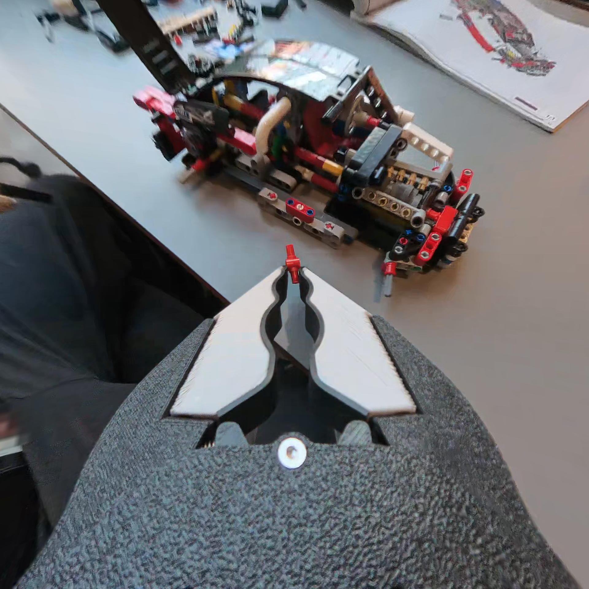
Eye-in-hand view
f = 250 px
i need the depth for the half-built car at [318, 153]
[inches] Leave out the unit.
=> 7.6
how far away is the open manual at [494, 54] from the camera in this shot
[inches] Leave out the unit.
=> 10.9
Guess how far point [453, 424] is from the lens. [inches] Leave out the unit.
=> 2.4
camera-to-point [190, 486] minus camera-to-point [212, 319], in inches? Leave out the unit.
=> -1.8
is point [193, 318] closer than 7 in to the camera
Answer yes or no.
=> no
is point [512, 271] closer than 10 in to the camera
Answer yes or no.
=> yes
